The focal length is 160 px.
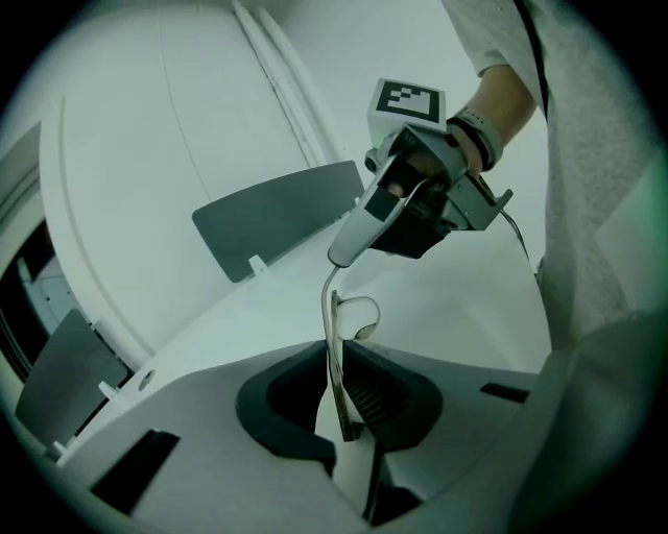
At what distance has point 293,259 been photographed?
46.3 centimetres

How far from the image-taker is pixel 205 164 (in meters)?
0.416

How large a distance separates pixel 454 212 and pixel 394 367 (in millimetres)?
135

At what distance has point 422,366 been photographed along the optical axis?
61 mm

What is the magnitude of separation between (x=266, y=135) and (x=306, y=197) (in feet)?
1.275

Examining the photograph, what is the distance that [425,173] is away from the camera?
0.374 ft

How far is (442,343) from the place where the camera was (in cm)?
10.8

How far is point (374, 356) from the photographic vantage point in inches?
3.08

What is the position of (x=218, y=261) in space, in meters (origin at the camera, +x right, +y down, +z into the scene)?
(-0.325, -0.012, 0.390)

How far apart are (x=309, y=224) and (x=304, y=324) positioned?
476mm

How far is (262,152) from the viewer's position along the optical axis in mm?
568

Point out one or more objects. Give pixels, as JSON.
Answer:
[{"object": "glasses", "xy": [337, 355]}]

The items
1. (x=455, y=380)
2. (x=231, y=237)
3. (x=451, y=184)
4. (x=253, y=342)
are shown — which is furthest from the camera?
(x=231, y=237)

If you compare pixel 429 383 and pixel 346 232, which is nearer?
pixel 429 383

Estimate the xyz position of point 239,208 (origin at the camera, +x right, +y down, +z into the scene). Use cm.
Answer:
(-28.1, -17.3, 41.7)

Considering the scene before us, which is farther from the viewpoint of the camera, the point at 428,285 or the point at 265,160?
the point at 265,160

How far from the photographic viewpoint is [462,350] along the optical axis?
9.4cm

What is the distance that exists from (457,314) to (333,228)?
0.527m
